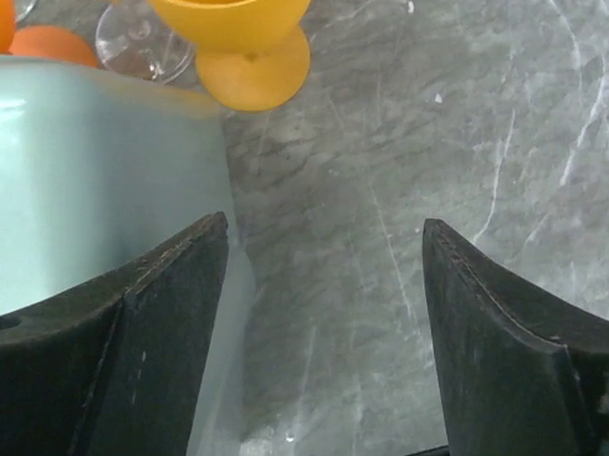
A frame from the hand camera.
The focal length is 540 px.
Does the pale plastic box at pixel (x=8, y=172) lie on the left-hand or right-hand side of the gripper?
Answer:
left
